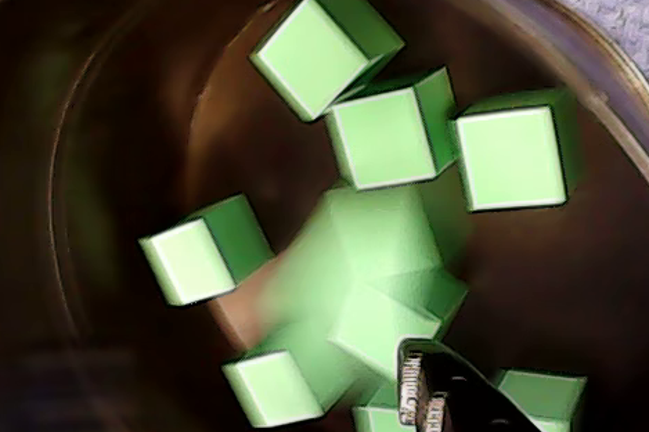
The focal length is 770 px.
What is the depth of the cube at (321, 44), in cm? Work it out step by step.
Real size ≈ 2.2 cm
Edges: (292, 11), (354, 82)
Apparent size = √((354 - 292)² + (82 - 11)²) = 94 px
Depth = focal length · real size / apparent size = 770 · 2.2 / 94 = 18.0 cm
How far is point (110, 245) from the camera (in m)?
0.226
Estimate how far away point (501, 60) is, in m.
0.182
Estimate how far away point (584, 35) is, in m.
0.163
